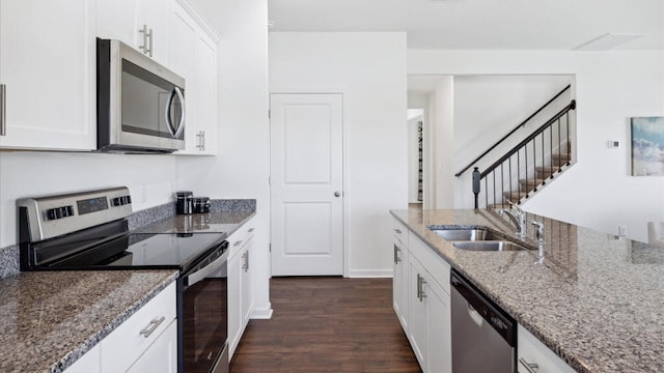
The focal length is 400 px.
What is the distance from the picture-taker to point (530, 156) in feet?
22.7

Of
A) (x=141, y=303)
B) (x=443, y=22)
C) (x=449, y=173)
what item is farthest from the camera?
(x=449, y=173)

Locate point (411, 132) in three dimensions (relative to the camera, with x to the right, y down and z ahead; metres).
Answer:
(2.40, -1.65, 12.17)

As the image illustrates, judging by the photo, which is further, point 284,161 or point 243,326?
point 284,161

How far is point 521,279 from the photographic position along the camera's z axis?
4.35 feet

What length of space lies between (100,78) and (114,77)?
50 mm

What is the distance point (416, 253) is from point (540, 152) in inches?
219

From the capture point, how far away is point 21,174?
1529 millimetres

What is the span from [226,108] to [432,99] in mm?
5709

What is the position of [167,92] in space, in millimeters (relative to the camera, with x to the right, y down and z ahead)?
(-841, -480, 2057)

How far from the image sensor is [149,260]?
1.63m

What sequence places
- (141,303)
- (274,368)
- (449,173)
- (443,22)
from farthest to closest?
(449,173) > (443,22) > (274,368) > (141,303)

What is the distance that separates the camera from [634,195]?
5430mm

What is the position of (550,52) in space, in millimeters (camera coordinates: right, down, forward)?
(2850, -1753, 5250)

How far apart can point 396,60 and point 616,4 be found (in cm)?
214

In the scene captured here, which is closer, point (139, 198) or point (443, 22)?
point (139, 198)

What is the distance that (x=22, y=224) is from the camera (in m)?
1.49

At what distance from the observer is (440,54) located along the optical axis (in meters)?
5.23

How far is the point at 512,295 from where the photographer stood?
3.83 feet

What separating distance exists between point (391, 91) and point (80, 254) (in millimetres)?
3549

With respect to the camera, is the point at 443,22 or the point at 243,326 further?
the point at 443,22

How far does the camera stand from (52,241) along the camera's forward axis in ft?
5.22

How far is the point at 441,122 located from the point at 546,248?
5.79 meters
